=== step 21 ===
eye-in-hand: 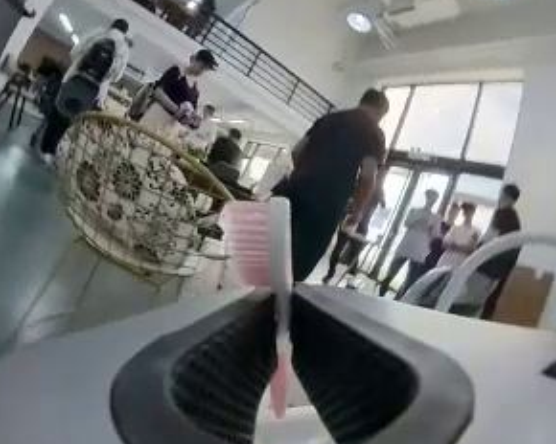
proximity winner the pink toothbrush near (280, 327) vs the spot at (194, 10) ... The pink toothbrush near (280, 327)
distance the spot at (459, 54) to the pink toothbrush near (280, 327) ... 5.7 metres
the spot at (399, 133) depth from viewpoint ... 5.4 metres
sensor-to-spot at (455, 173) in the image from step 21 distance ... 4.3 metres
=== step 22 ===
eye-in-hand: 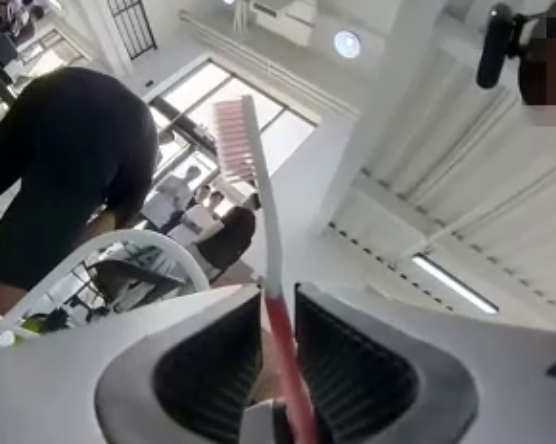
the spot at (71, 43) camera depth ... 4.3 metres
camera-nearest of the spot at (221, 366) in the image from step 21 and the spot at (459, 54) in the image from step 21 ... The spot at (221, 366) in the image from step 21
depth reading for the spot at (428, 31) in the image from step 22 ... 1.2 metres
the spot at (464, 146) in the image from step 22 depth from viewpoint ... 1.9 metres
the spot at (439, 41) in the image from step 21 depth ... 4.1 metres
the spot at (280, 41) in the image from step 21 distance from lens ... 5.1 metres
